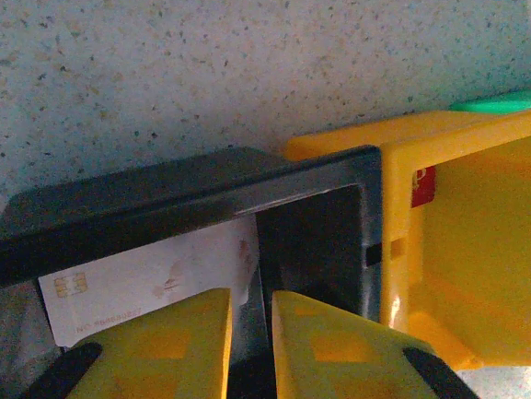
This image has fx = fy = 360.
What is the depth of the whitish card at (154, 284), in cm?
15.4
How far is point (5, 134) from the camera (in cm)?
13.2
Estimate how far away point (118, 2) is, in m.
0.138
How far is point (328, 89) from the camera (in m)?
0.187
